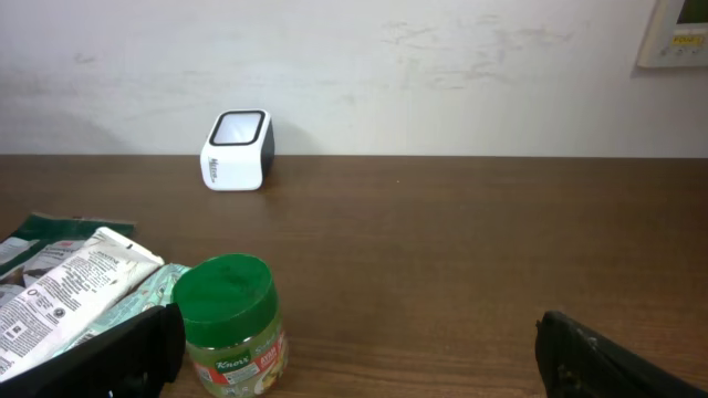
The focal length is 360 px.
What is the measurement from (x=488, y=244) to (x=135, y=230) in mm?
432

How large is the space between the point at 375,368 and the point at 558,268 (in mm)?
217

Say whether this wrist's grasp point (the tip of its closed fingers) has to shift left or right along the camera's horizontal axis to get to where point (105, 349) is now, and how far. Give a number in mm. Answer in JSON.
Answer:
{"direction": "left", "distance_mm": 48}

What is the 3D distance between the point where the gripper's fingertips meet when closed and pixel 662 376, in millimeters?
64

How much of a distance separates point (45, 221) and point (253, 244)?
0.954 feet

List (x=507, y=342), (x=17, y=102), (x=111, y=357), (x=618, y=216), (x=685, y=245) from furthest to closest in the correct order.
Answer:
(x=17, y=102) → (x=618, y=216) → (x=685, y=245) → (x=507, y=342) → (x=111, y=357)

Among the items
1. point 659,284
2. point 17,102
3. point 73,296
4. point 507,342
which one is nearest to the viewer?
point 507,342

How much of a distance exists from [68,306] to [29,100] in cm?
57.7

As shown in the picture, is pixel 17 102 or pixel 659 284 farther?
pixel 17 102

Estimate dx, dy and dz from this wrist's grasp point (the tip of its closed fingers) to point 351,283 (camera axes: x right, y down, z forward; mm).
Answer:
(1, 50, 259)

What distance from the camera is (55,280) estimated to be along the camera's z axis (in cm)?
30.7

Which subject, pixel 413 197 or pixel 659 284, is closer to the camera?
pixel 659 284

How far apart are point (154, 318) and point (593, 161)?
2.168 feet

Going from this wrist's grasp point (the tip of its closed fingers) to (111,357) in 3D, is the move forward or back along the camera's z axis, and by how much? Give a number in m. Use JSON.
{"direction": "back", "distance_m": 0.023}

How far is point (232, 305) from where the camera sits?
0.725 feet

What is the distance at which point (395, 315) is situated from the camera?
0.314 m

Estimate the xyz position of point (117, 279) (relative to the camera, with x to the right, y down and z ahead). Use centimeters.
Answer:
(-22.4, 7.9, 34.2)

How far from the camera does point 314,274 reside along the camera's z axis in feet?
1.201

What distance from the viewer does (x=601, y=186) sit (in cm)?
50.1

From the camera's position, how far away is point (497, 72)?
54.2cm

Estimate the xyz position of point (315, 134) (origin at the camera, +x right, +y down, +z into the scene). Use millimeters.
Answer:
(-61, -111, 628)

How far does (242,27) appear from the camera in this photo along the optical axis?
554 mm

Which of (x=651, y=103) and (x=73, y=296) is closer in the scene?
(x=73, y=296)

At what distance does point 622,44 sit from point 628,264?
336mm

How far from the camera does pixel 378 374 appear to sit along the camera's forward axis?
0.873 ft

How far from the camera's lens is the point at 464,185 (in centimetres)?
52.0

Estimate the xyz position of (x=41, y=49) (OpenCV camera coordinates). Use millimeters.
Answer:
(-531, -255, 611)
